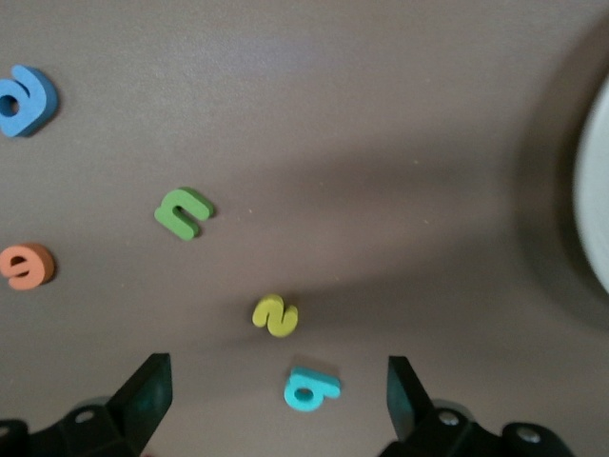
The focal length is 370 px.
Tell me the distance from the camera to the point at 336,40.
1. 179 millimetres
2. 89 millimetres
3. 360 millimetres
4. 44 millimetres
1.
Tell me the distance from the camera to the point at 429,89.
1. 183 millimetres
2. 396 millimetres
1.
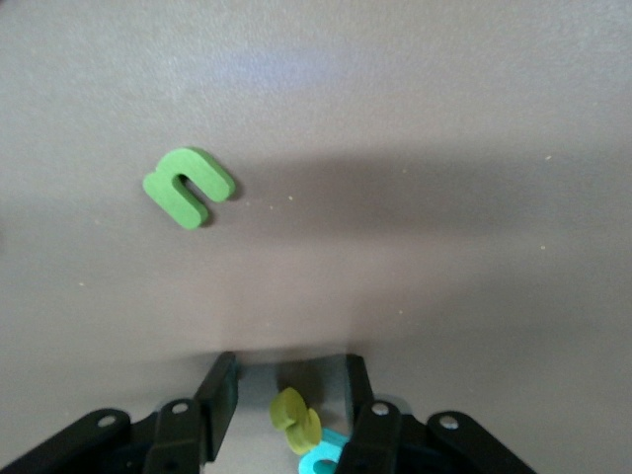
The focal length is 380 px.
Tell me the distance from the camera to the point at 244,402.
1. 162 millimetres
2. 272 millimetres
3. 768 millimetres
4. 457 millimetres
1.
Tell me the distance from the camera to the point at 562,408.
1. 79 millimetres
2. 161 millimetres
2.
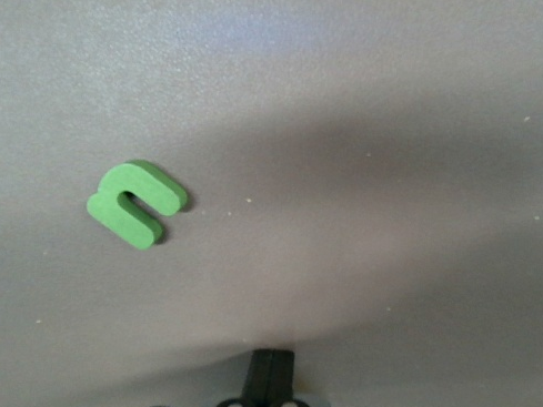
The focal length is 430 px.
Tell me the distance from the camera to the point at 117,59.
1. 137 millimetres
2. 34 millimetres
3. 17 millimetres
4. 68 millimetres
1.
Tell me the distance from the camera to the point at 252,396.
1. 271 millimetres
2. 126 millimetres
2.
